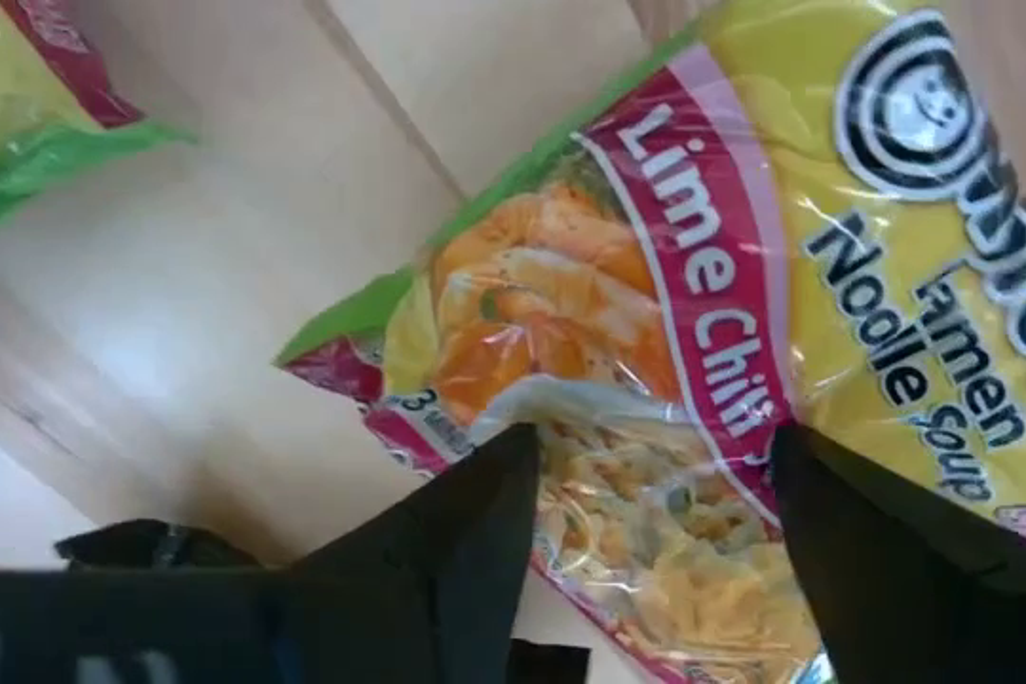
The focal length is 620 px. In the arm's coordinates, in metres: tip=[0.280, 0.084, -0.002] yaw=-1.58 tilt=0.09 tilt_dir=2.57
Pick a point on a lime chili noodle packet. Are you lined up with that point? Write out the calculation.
Lime chili noodle packet: at (745, 361)
Where the gripper would land: (662, 451)
Offset right in the picture ~ 0.011 m
Offset up in the picture ~ 0.023 m
Picture right, in the arm's axes = (cos(yaw), sin(yaw)) = (cos(-1.58), sin(-1.58)) = (-0.009, -1.000)
Picture up, in the arm's axes = (-sin(yaw), cos(yaw)) = (1.000, -0.009)
Move = offset right * picture right + offset up * picture up = 0.011 * (-0.009, -1.000) + 0.023 * (1.000, -0.009) = (0.023, -0.011) m
Target = tip + move = (0.280, 0.084) + (0.023, -0.011) = (0.303, 0.073) m
Distance to move = sqrt(0.023**2 + (-0.011)**2) = 0.025 m
Lined up (within 0.02 m)? 0.025 >= 0.02, so no
